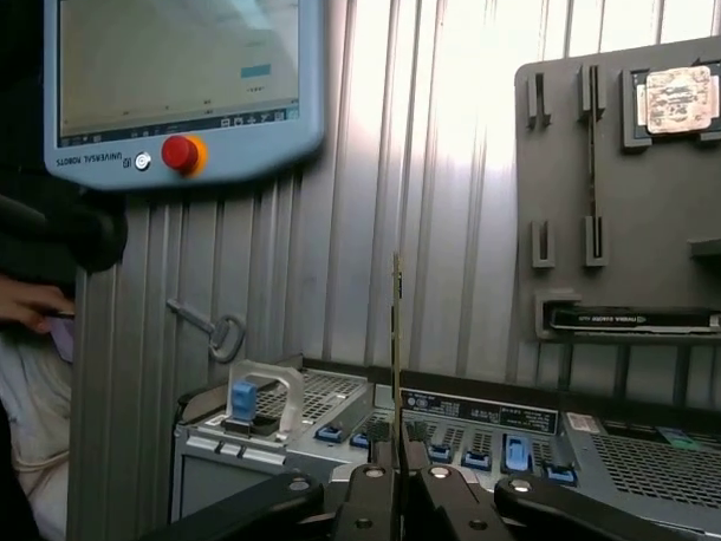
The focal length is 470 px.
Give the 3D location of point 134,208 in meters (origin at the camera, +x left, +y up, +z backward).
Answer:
(0.230, 0.063, -0.475)

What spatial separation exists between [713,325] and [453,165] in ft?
0.69

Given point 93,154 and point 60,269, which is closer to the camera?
point 93,154

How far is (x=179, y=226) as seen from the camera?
0.46m

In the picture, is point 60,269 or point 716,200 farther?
point 60,269

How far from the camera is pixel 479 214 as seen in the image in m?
0.37

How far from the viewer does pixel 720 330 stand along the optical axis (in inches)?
10.28

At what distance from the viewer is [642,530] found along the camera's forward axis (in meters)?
0.08

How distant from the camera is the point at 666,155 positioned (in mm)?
328

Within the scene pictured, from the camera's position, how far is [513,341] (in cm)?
36.3

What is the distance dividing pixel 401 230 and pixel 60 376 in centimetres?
65.7

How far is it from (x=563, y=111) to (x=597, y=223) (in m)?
0.09

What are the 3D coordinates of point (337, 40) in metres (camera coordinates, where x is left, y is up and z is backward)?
(0.020, 0.203, -0.413)

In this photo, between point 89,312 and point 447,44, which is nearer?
point 447,44

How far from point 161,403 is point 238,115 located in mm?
289

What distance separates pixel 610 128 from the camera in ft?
1.11

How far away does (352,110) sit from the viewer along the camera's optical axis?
0.41 m
